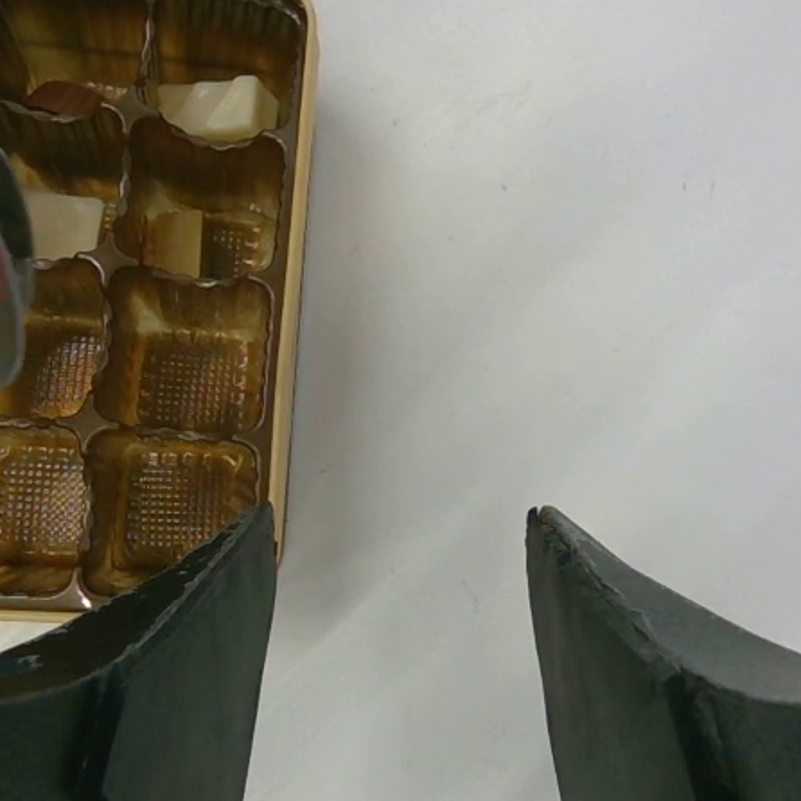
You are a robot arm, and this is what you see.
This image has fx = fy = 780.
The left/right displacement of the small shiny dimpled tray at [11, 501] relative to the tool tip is 0.113 m left.
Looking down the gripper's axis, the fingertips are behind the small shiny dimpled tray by 0.045 m.
